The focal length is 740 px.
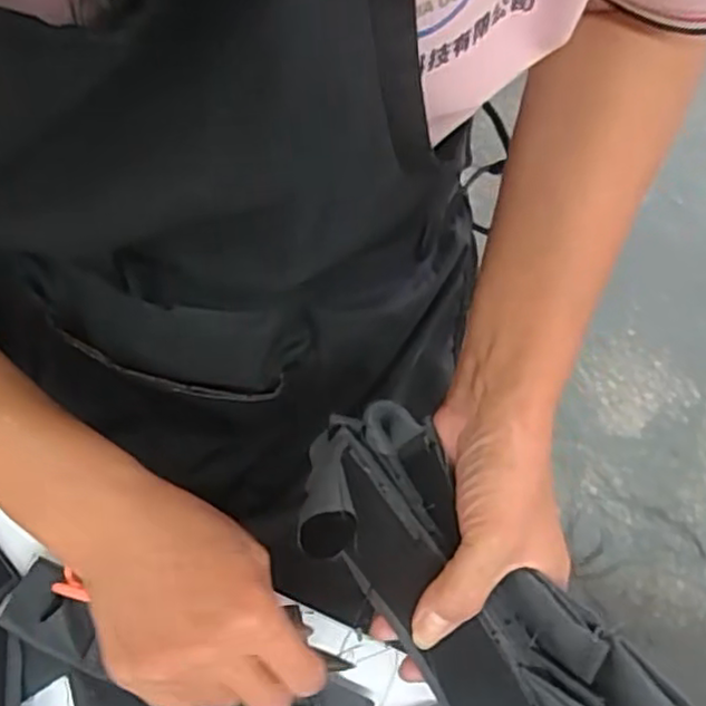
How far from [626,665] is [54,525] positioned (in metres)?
0.224

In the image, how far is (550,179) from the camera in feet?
1.112

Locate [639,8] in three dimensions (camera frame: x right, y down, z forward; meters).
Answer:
(0.102, -0.120, 0.302)

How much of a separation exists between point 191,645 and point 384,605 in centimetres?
10.1

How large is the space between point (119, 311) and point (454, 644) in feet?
0.825

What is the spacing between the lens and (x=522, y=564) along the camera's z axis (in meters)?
0.290

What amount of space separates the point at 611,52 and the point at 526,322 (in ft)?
0.369

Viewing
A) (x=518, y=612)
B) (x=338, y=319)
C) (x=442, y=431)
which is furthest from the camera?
(x=338, y=319)

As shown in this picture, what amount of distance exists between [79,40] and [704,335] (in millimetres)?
1349

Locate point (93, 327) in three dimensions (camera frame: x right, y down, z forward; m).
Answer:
(-0.154, -0.013, 0.435)

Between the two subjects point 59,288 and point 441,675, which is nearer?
point 441,675

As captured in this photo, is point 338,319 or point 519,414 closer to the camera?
point 519,414

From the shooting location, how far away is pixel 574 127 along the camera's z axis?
338 mm

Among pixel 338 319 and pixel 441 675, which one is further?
pixel 338 319

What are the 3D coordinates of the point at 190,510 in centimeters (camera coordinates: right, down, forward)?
(-6.7, 6.5, 29.0)

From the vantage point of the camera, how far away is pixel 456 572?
282mm

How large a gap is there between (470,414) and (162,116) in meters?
0.174

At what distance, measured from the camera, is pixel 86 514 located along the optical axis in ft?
0.902

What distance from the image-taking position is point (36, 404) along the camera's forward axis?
29.0cm

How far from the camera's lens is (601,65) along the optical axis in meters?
0.337

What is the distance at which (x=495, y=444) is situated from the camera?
30.3cm

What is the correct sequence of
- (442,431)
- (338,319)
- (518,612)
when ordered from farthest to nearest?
(338,319) → (442,431) → (518,612)

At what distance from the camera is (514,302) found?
1.085ft
